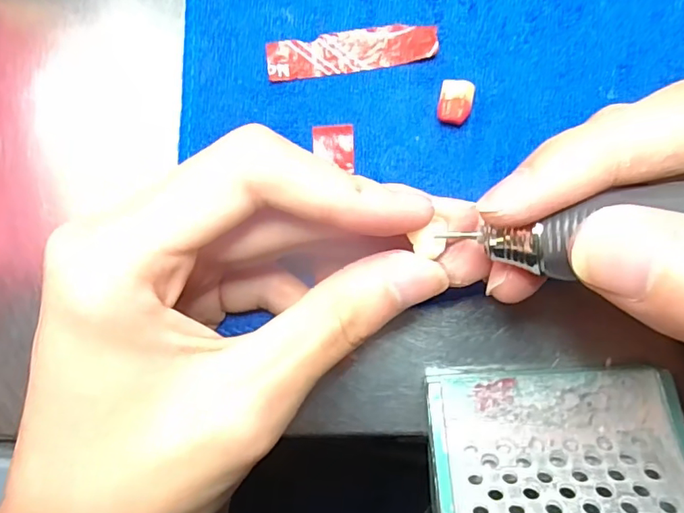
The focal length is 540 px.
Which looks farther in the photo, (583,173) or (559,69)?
(559,69)

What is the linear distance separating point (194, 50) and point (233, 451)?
142 mm

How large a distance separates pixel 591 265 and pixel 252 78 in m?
0.139

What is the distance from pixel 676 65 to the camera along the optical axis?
0.576ft

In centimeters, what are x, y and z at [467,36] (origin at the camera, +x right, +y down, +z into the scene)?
(4.3, -7.5, 18.4)

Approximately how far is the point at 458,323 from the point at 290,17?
0.123 m

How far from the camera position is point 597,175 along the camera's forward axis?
0.355ft

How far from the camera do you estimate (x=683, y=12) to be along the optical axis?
17.6cm

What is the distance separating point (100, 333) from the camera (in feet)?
0.398

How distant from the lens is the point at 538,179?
0.366ft

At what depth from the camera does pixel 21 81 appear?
0.997 ft

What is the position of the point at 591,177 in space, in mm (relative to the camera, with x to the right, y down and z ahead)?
(50, -16, 108)

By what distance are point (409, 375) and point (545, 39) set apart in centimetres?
12.2

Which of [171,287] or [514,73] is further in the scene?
[514,73]

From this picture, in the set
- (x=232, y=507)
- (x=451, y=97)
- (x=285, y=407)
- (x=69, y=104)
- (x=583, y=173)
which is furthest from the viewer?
(x=232, y=507)

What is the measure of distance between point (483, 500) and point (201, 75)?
168 mm

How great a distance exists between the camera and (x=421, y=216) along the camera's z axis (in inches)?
5.20

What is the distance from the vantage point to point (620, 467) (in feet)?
0.514

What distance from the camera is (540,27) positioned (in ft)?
0.595

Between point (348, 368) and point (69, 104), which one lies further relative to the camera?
point (69, 104)

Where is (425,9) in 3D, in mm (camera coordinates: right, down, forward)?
(29, -85, 187)

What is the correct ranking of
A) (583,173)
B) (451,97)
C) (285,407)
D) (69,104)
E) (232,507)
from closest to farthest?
(583,173), (285,407), (451,97), (69,104), (232,507)
